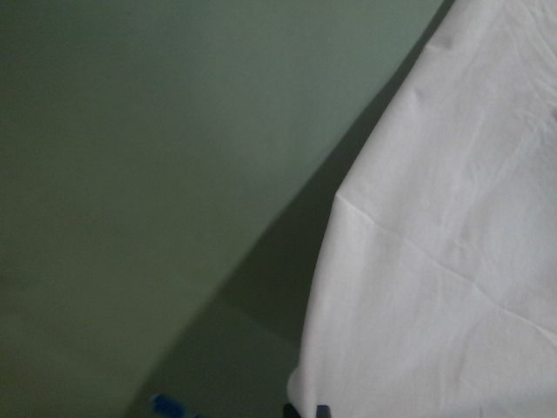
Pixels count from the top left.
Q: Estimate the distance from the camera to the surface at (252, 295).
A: It's 0.26 m away.
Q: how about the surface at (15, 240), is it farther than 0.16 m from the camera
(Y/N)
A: Y
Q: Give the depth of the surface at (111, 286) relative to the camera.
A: Somewhere near 0.26 m.
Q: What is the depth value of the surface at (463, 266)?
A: Its depth is about 0.26 m.
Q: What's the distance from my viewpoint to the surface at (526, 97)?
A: I'd estimate 0.27 m.
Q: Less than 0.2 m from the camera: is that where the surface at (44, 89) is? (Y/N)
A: N
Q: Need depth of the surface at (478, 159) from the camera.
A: Looks like 0.27 m.
